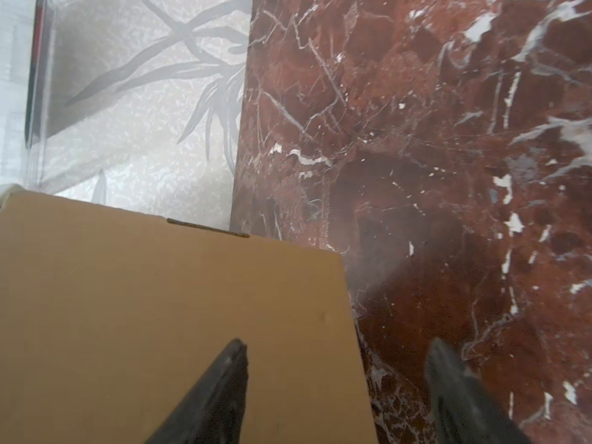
[INFO] axial distance tip to the plain tan cardboard paper box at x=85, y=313: 0.8 inches
[INFO] the plain tan cardboard paper box left/right of gripper: left
